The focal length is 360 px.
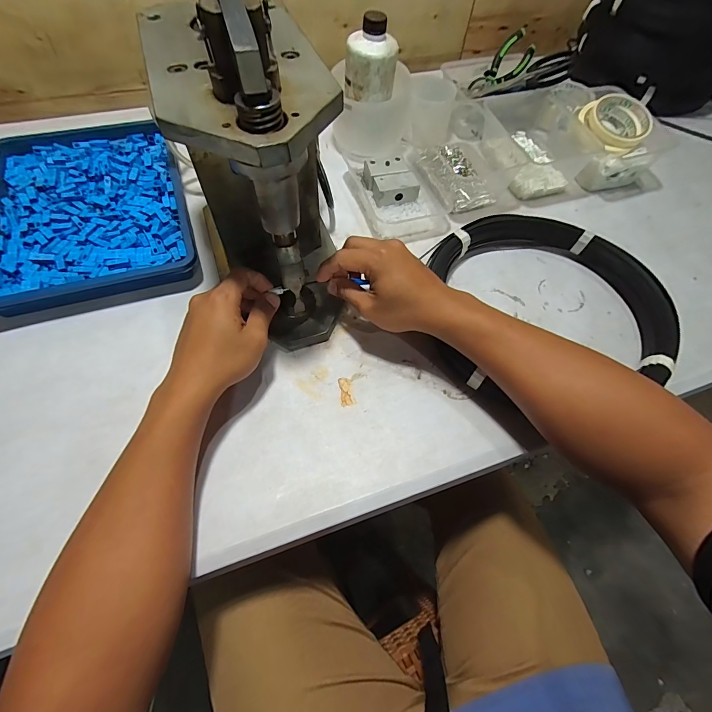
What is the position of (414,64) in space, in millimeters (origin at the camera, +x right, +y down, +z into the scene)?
(135, -672, 820)

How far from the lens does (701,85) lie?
666mm

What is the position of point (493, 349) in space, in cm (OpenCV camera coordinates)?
(12.4, -0.6, 32.1)

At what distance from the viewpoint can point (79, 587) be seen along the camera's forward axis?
23.6 cm

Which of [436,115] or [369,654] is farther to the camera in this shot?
[436,115]

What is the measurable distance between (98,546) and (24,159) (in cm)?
56.6

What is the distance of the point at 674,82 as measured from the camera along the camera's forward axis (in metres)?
0.68

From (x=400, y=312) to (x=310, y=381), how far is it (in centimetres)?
12.5

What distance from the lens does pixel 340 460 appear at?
0.35 metres

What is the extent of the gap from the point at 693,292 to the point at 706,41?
537 mm

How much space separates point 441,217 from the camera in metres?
0.54

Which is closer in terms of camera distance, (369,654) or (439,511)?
(369,654)

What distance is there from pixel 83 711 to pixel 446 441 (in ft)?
1.03

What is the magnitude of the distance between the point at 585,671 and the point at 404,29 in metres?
1.10

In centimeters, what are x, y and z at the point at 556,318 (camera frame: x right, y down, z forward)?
(25.1, -4.7, 44.5)

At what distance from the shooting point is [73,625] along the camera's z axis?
22.3 cm

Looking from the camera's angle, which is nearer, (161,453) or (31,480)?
(161,453)

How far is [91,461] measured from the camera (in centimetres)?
34.1

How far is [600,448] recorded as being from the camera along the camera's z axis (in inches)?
11.28

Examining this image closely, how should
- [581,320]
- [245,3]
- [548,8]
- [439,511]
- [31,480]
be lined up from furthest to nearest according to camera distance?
1. [548,8]
2. [439,511]
3. [581,320]
4. [31,480]
5. [245,3]

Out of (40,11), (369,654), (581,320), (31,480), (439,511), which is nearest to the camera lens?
(31,480)

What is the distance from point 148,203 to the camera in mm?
480

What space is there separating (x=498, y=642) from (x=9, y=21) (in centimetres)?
112.0
